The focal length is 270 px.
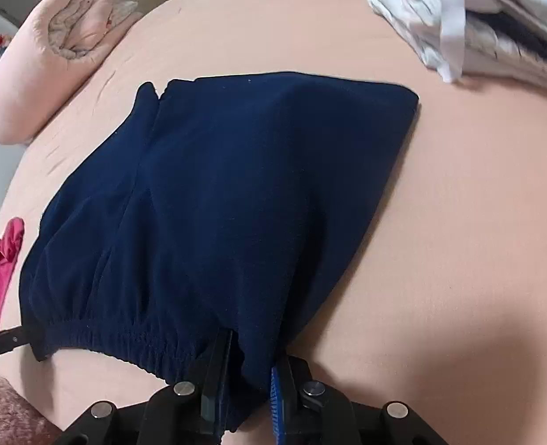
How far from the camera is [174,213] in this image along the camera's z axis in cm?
15.6

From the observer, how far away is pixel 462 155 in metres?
0.125

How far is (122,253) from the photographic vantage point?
0.517 feet

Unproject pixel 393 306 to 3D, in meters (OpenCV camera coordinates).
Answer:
(0.056, 0.036, 0.112)

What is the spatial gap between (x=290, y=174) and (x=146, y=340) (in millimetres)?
124

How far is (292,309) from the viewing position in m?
0.124

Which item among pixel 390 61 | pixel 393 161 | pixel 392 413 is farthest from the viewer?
pixel 390 61

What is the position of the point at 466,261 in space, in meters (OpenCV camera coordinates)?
(0.093, 0.015, 0.106)

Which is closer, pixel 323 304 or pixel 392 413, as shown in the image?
pixel 392 413

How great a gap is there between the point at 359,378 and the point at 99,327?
0.540ft

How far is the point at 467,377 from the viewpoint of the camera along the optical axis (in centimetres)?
8.3

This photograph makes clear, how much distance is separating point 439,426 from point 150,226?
19.5 centimetres

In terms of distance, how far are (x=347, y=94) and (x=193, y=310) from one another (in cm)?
15.6

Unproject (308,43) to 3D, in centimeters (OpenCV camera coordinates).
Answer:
(3.7, -17.8, 22.4)

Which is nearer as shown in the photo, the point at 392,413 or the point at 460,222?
the point at 392,413

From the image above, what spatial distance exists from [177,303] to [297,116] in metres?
0.123

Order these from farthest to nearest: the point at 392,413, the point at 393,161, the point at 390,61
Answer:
the point at 390,61, the point at 393,161, the point at 392,413

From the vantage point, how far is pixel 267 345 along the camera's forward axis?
10.9cm

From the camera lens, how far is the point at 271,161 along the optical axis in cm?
13.7

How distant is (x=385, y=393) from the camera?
9.6cm

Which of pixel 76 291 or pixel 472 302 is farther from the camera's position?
pixel 76 291

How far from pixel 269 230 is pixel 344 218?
39 millimetres

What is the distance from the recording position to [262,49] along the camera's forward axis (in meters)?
0.247
